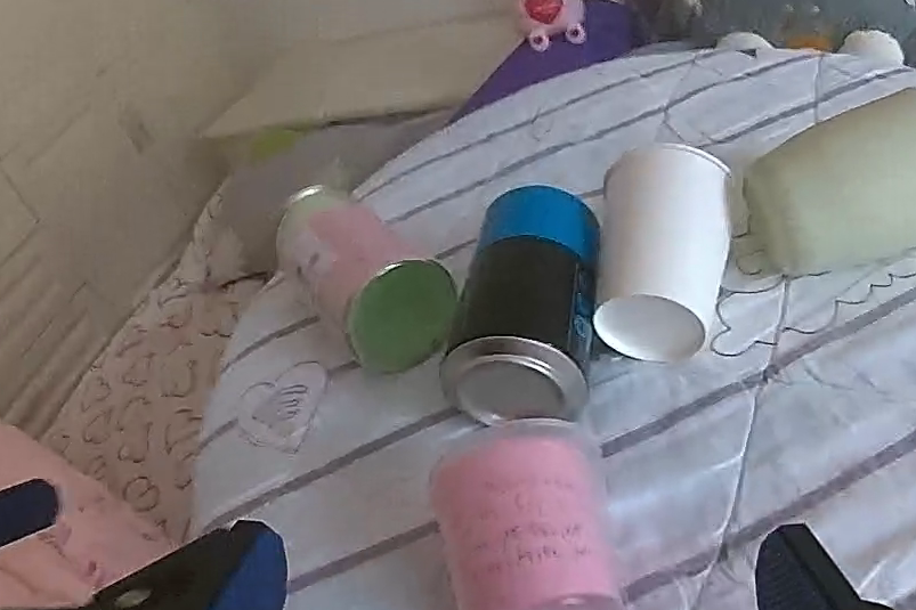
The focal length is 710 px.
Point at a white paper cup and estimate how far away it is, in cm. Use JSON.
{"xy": [666, 238], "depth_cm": 31.1}
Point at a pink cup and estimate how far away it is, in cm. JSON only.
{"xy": [520, 501], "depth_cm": 23.5}
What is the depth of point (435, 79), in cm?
135.3
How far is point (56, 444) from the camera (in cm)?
124.1
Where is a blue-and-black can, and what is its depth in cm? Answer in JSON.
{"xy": [520, 346], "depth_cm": 29.1}
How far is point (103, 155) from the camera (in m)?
1.721
